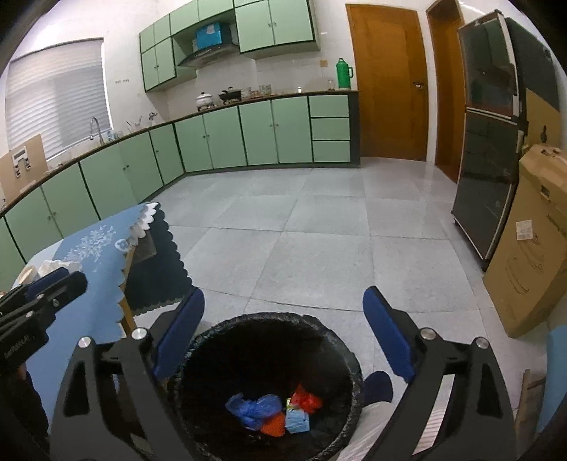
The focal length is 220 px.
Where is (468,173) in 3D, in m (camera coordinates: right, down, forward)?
(0.975, -0.312, 0.818)

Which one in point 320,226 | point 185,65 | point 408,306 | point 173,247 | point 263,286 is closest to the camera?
point 173,247

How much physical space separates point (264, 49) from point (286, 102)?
27.15 inches

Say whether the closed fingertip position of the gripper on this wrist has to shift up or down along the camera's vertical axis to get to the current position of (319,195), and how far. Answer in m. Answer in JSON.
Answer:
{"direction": "up", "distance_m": 0.305}

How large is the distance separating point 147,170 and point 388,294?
2.38 meters

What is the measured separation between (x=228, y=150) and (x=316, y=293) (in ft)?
6.40

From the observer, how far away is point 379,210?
128.3 centimetres

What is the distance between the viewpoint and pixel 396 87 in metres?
1.80

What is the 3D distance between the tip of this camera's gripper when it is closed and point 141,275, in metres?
0.65

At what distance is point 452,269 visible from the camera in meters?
0.78

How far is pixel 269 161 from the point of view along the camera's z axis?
217.9 cm

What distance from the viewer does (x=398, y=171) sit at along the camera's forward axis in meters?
1.86

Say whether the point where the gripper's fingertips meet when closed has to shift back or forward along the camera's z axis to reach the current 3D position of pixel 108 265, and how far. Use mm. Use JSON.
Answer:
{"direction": "forward", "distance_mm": 124}

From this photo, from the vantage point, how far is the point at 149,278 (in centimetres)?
59.8

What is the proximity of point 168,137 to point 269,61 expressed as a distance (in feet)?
4.89

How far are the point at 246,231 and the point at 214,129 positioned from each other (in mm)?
1501

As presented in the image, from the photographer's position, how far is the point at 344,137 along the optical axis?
1.83 meters

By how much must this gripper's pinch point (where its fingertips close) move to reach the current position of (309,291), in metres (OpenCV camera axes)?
(0.095, 0.197, 0.707)

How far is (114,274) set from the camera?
245 mm

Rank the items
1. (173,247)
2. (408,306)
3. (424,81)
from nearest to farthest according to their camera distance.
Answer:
(173,247) → (408,306) → (424,81)

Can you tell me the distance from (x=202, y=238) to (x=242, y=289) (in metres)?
0.53

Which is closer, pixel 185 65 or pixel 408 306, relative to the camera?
pixel 408 306

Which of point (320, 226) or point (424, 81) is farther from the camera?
point (424, 81)

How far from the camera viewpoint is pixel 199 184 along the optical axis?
2152 mm

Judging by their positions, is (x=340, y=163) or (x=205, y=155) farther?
(x=205, y=155)

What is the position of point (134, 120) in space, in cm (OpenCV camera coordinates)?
(-194.2, -144.8, 202.4)

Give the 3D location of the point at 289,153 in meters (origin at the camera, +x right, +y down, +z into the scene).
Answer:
(0.041, -0.791, 2.074)
